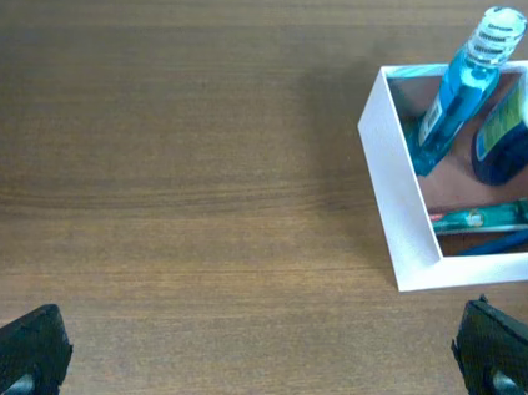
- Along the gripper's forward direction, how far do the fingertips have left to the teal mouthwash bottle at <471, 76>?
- Close to 25.4 cm.
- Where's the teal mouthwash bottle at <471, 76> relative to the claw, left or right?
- Should be right.
